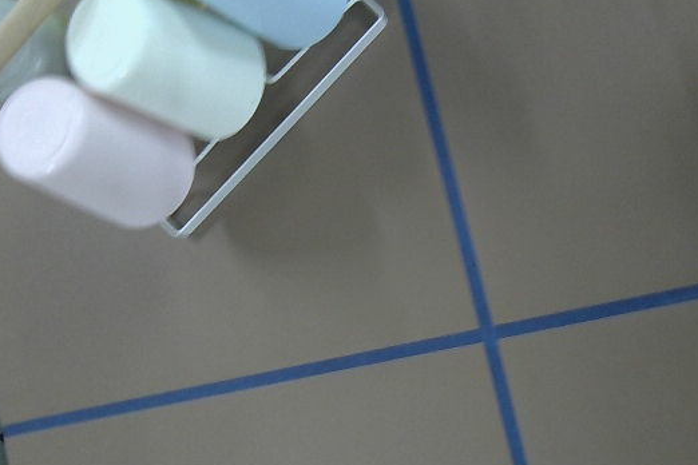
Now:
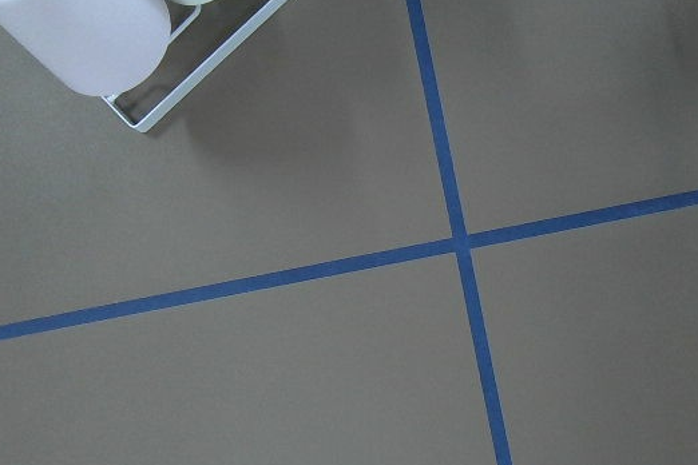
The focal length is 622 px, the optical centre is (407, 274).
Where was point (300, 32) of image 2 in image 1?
[325, 133]
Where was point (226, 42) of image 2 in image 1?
[256, 149]
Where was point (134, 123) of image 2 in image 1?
[179, 228]
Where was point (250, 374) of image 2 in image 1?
[292, 461]
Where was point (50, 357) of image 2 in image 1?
[116, 443]
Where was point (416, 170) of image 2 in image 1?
[441, 262]
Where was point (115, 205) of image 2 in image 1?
[166, 303]
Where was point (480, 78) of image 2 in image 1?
[502, 168]
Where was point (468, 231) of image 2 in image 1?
[495, 322]
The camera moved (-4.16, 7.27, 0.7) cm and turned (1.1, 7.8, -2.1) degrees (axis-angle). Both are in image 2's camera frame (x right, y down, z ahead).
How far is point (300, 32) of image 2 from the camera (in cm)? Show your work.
Same point in image 1: (325, 133)
Lens distortion: small
Corrected for the turn = (325, 133) rotated by (-1.1, -7.8, 2.1) degrees = (242, 137)
Parallax in y = 137 - 32 = 105 px
Pixels from centre = 137 - 274 = -137 px
Depth = (focal length * move down - pixels from centre * move ahead) / parallax = (622 * 7.27 - (-137) * 0.7) / 105 = (4521.94 - (-95.9)) / 105 = 4617.84 / 105 = 44.0 cm
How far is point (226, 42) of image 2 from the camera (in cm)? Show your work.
Same point in image 1: (256, 149)
Lens distortion: small
Corrected for the turn = (256, 149) rotated by (-1.1, -7.8, 2.1) degrees = (168, 149)
Parallax in y = 149 - 42 = 107 px
Pixels from centre = 149 - 274 = -125 px
Depth = (focal length * move down - pixels from centre * move ahead) / parallax = (622 * 7.27 - (-125) * 0.7) / 107 = (4521.94 - (-87.5)) / 107 = 4609.44 / 107 = 43.1 cm
